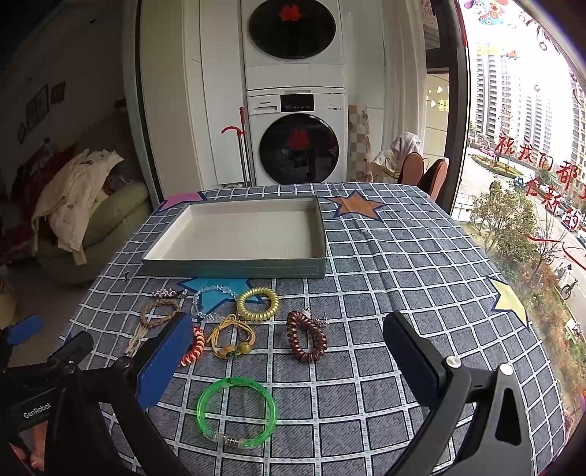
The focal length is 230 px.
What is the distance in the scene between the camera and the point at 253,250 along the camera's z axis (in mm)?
369

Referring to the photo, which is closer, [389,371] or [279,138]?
[389,371]

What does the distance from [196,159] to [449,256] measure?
45.45 inches

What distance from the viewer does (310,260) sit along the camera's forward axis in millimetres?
293

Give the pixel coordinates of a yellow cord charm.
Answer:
(230, 338)

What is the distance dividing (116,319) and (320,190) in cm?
53.3

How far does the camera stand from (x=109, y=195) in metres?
0.929

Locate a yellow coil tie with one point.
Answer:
(257, 298)

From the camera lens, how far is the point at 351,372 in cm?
19.6

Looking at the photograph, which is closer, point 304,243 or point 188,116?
point 304,243

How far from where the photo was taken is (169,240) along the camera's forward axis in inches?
15.75

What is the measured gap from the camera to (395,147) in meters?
0.949

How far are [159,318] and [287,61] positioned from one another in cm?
137.8

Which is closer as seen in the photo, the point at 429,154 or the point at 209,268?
the point at 209,268

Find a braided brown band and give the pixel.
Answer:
(160, 312)

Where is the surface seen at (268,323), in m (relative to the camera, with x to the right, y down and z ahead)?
(-0.022, 0.086, 0.255)

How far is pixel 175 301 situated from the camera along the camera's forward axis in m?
0.279

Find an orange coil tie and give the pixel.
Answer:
(196, 346)

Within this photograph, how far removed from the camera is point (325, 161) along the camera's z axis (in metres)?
1.340

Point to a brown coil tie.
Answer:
(306, 340)

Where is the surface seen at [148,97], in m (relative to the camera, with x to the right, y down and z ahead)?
(-0.712, -0.786, 0.800)

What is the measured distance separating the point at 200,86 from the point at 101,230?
3.237ft

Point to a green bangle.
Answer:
(236, 411)
